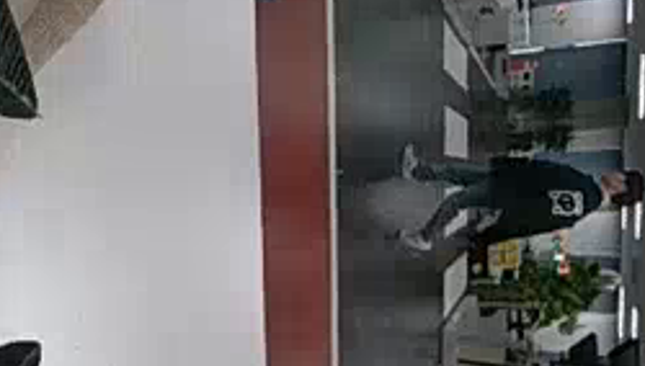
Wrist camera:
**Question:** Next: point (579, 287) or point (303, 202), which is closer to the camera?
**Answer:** point (303, 202)

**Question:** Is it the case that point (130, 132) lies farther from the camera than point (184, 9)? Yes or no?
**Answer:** no

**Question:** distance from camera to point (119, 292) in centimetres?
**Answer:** 33.4

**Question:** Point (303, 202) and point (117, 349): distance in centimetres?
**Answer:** 238.2

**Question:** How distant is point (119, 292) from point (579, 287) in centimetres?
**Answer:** 919.6

